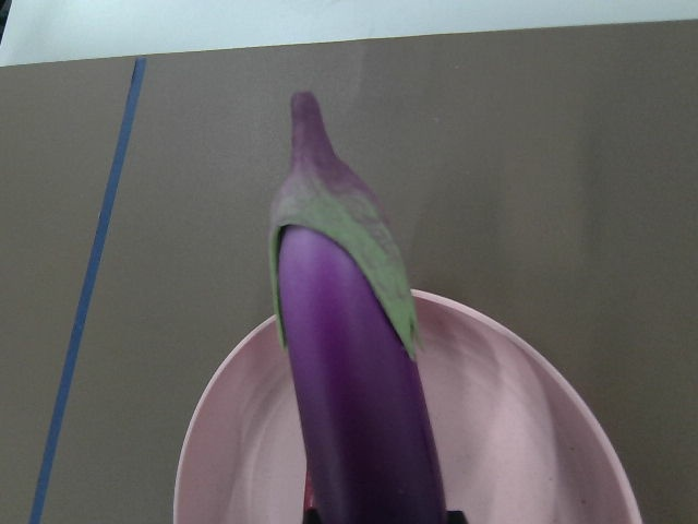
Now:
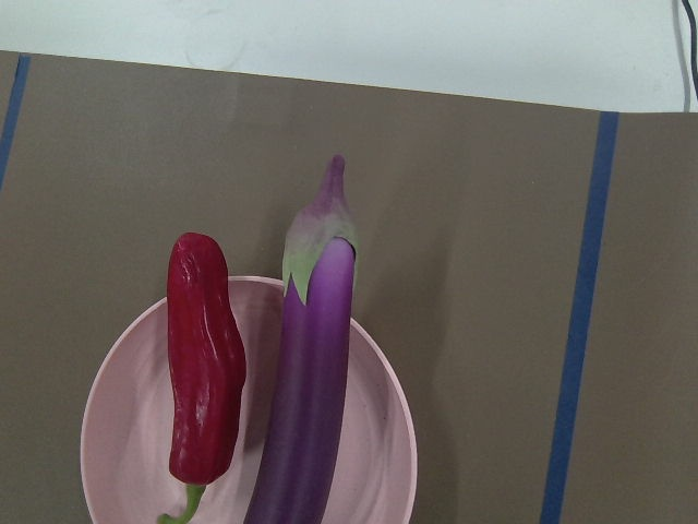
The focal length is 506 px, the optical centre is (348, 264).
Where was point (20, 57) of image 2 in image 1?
[136, 60]
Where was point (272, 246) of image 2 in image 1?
[408, 248]
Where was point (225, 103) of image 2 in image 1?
[348, 77]
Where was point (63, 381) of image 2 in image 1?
[166, 415]
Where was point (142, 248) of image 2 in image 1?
[252, 257]
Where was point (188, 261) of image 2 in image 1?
hidden
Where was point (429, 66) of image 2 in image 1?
[608, 17]
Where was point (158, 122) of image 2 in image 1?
[272, 110]
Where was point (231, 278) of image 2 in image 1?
hidden
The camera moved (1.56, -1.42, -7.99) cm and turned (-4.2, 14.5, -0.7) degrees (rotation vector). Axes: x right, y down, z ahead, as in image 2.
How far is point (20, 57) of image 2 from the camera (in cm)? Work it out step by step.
In image 1: (136, 60)
Lens distortion: small
Without the rotation = (136, 60) rotated by (4.2, -14.5, 0.7) degrees = (-45, -26)
Disparity in y = -26 - 57 = -83 px
Pixels from centre = -26 - 264 = -290 px
Depth = (focal length × move down - pixels from centre × move ahead) / disparity = (506 × (-1.42) - (-290) × (-7.99)) / (-83) = (-718.52 - 2317.1) / (-83) = -3035.62 / (-83) = 36.6 cm
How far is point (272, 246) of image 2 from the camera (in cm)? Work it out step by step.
In image 1: (408, 248)
Lens distortion: small
Without the rotation = (408, 248) rotated by (4.2, -14.5, 0.7) degrees = (280, 210)
Disparity in y = 210 - 246 = -36 px
Pixels from centre = 210 - 264 = -54 px
Depth = (focal length × move down - pixels from centre × move ahead) / disparity = (506 × (-1.42) - (-54) × (-7.99)) / (-36) = (-718.52 - 431.46) / (-36) = -1149.98 / (-36) = 31.9 cm
